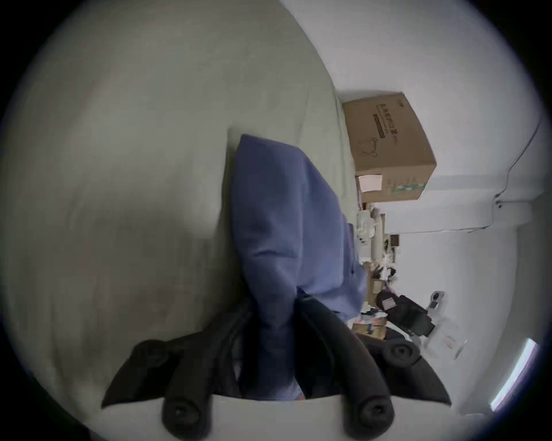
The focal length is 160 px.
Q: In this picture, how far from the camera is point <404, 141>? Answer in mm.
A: 644mm
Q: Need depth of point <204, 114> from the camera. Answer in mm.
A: 70mm
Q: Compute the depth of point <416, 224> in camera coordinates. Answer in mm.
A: 2375mm
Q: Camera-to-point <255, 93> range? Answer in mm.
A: 105mm
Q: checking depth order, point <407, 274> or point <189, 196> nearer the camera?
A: point <189, 196>
